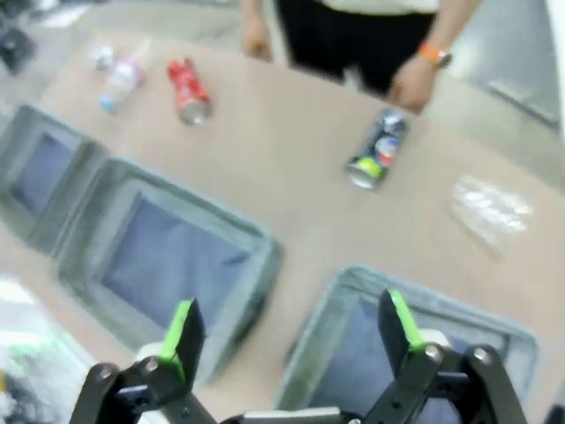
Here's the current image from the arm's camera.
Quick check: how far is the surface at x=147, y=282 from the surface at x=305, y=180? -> 277 millimeters
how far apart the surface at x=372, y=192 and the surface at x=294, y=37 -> 443 millimeters
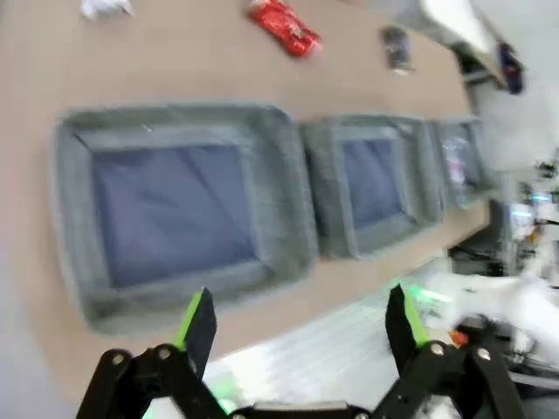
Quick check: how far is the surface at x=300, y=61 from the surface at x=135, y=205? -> 362 millimeters
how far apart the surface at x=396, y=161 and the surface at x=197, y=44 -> 443 millimeters
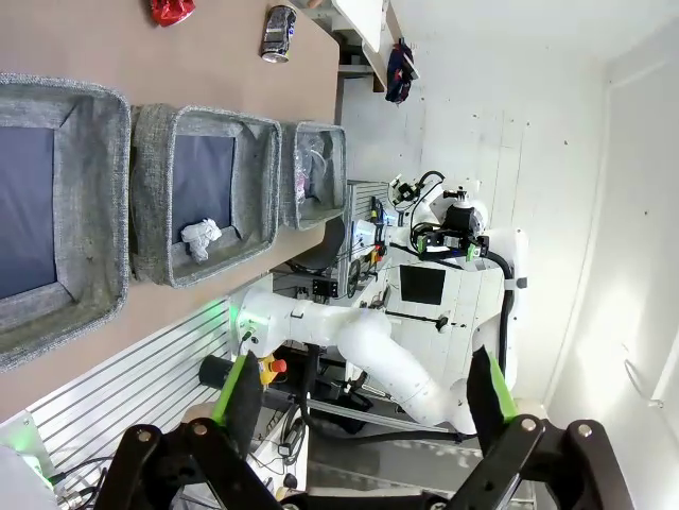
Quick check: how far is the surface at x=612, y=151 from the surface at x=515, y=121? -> 937 millimeters
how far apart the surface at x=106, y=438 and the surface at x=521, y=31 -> 3607 millimeters
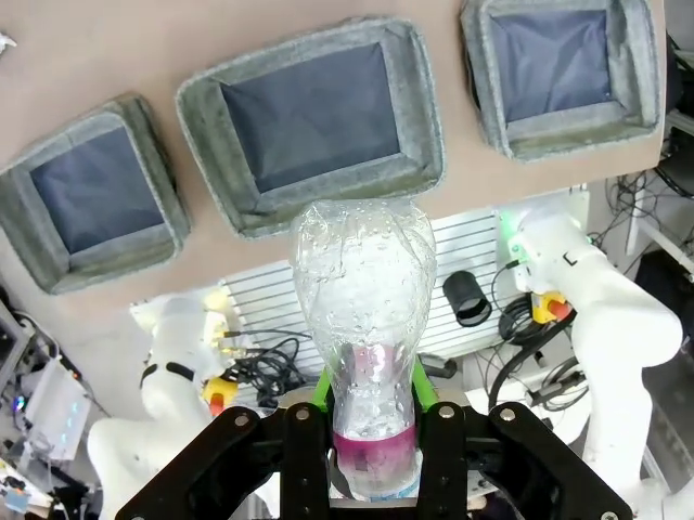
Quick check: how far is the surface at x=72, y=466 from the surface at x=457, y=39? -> 3422 millimeters
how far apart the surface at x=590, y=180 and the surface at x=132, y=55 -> 734 millimeters
